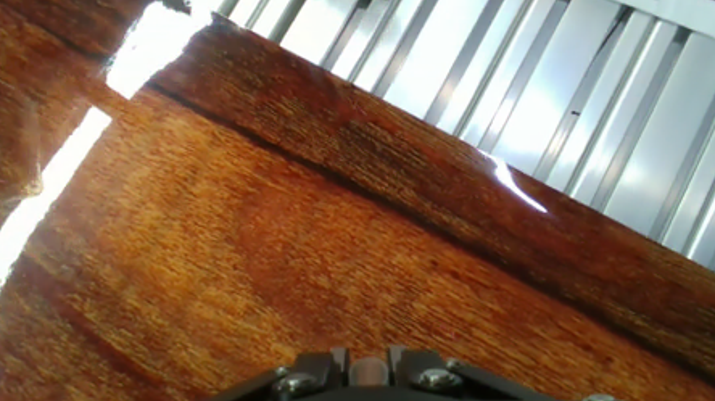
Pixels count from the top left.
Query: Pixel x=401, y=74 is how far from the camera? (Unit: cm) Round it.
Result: 48 cm.
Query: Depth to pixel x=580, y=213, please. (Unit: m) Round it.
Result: 0.46 m.
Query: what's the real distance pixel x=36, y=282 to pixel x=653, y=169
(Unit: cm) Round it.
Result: 40 cm.
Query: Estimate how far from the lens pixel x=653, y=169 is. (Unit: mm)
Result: 465 mm.
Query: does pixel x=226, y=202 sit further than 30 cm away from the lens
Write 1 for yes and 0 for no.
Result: 1
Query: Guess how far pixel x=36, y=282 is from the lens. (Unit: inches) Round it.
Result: 19 in.
